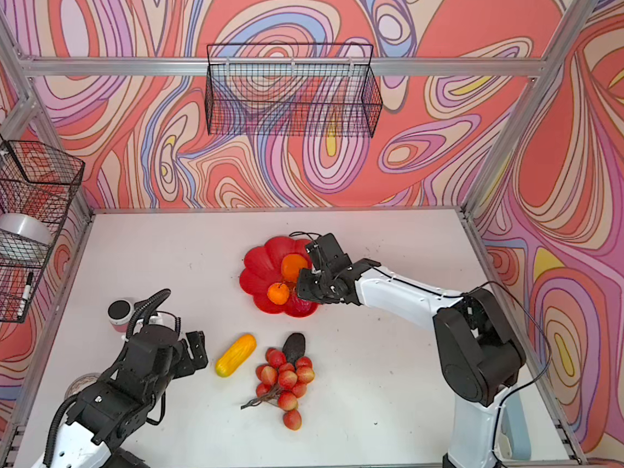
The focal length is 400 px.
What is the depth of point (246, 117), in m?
1.049
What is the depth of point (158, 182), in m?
1.198
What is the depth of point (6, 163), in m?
0.830
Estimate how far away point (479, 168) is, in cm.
117.7
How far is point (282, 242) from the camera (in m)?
1.092
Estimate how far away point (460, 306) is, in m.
0.553
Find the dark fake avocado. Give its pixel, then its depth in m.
(293, 345), 0.909 m
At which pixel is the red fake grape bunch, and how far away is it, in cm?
(279, 381), 80.9 cm
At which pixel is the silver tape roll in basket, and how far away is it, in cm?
(16, 237), 71.2 cm
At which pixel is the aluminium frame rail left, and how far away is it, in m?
(24, 119), 0.898 m
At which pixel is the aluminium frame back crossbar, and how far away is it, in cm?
(30, 68), 90.8 cm
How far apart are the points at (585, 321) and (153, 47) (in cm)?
110.1
